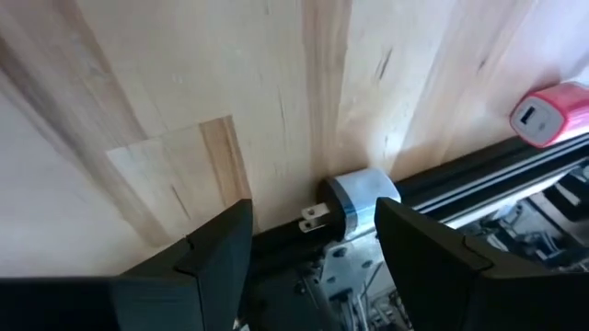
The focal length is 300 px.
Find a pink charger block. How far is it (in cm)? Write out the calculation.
Location: (550, 114)
Edge pixels: (544, 89), (560, 142)
Size in the image = sqrt((560 - 544)**2 + (142 - 89)**2) = 55 px
Physical size ~ 3.3 cm
Depth = focal length * physical size / size in the image = 300 * 3.3 / 55 = 18.0 cm
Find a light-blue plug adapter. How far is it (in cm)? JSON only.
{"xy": [362, 202], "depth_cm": 15.1}
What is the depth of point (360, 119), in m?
0.138
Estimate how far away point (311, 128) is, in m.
0.129
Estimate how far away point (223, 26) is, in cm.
8.3
